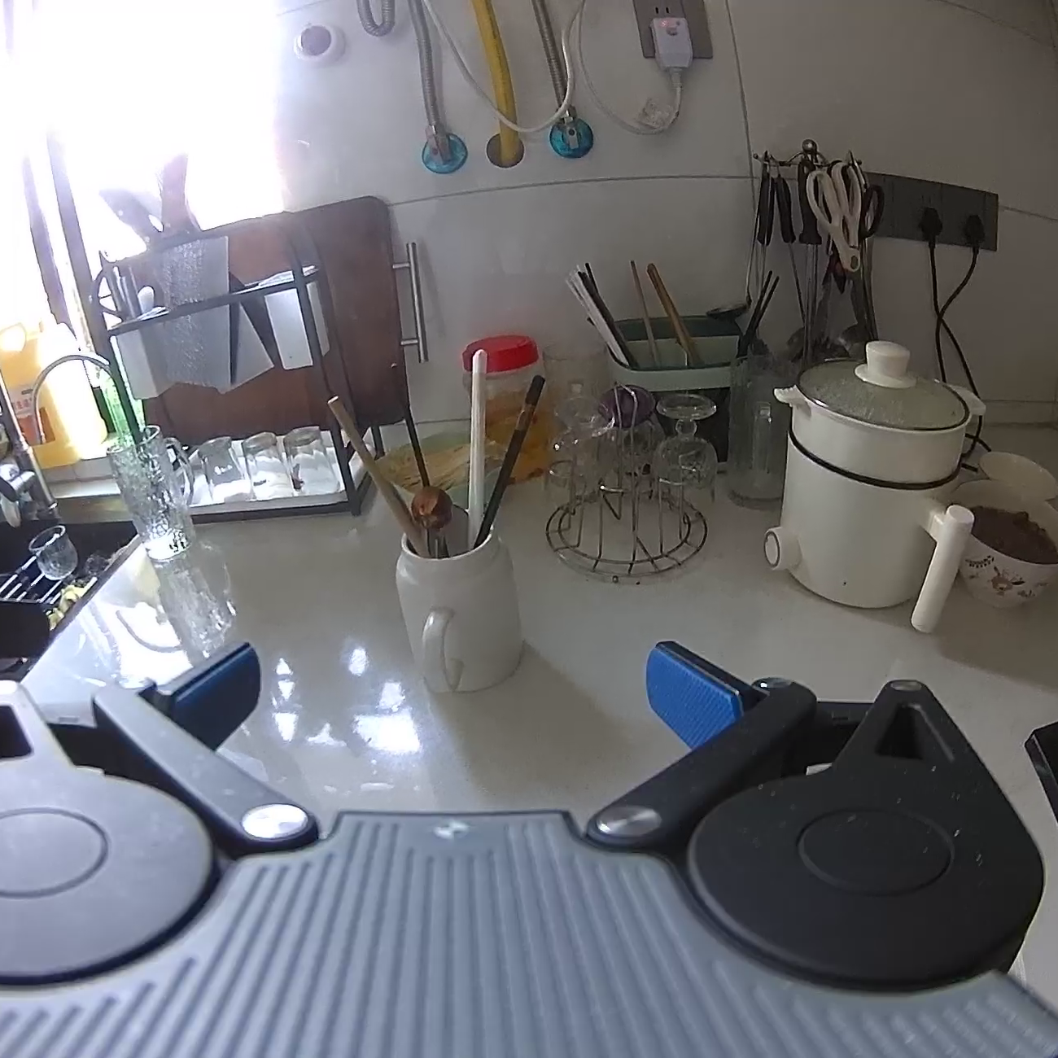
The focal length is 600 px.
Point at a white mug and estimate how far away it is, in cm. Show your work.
Pixel: (460, 604)
Edge pixels: (403, 613), (515, 592)
Span in the image = sqrt((515 - 403)**2 + (613 - 592)**2) = 114 px
Actual span ~ 8.6 cm
Distance = focal length * actual span / span in the image = 600 * 8.6 / 114 = 45.3 cm
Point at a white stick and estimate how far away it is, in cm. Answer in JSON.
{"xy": [478, 361], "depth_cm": 44.4}
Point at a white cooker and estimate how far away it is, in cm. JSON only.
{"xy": [867, 531], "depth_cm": 41.6}
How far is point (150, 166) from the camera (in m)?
0.574
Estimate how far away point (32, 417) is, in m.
0.943
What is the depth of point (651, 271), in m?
0.622
